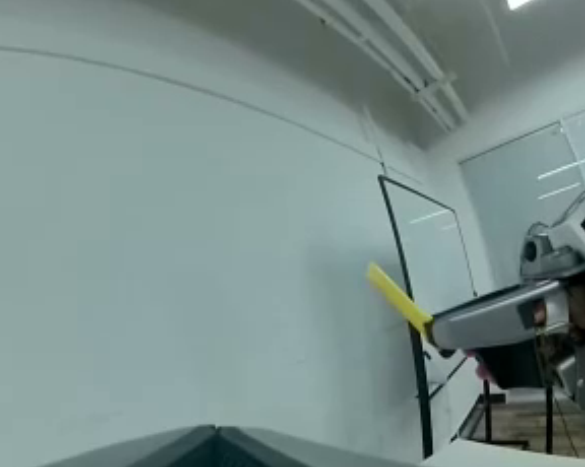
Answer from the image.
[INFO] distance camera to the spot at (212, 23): 139.1 centimetres
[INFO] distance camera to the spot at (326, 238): 140.2 centimetres
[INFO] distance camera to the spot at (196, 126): 104.5 centimetres
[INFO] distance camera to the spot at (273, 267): 109.7 centimetres
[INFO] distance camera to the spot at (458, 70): 294.9 centimetres
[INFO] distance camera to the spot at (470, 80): 289.1 centimetres
